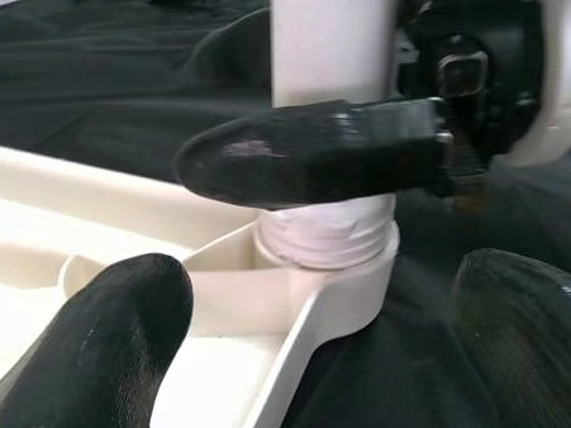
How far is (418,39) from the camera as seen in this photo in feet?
0.449

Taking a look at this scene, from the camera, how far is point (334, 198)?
0.419 feet

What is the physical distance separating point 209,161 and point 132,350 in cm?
6.7

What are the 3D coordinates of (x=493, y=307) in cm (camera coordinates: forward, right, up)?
(8.5, 3.5, -1.5)

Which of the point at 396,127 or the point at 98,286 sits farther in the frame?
the point at 396,127

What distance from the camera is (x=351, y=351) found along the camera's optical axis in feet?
0.611

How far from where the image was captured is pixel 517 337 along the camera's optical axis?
0.077 m

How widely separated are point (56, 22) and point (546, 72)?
482mm

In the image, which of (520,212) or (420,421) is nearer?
(420,421)

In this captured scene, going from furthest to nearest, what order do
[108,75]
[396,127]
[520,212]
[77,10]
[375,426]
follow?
[77,10]
[108,75]
[520,212]
[375,426]
[396,127]

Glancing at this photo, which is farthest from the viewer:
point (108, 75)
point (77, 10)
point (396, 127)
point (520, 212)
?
point (77, 10)

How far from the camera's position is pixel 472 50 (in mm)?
132

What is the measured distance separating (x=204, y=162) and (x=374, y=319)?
4.04 inches

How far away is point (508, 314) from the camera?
0.080 meters

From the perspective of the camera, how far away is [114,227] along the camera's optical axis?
207 mm

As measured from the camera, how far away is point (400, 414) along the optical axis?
0.540 feet

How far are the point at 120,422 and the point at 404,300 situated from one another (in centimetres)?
15.7

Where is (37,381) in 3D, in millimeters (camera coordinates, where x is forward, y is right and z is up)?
(59, -30, -20)

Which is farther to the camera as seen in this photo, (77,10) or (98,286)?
(77,10)

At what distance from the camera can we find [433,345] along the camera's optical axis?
0.188 metres

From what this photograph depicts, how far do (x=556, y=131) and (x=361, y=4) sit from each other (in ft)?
0.206

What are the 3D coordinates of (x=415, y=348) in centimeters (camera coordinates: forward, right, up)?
(18.7, 4.8, -5.0)

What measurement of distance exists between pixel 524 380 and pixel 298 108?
0.078 metres
